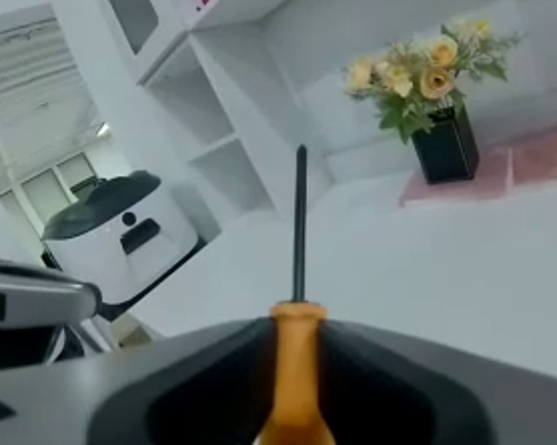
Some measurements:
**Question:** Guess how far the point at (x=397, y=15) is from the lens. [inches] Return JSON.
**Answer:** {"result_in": 20.3}

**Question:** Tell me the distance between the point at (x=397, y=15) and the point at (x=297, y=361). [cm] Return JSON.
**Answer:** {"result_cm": 67.8}

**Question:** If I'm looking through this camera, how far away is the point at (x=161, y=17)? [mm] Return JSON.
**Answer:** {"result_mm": 572}

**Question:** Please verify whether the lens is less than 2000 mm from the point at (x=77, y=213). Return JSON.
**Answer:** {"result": true}

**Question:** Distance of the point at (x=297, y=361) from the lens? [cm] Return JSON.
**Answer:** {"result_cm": 11.3}

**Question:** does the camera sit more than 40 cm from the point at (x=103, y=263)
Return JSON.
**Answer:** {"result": true}

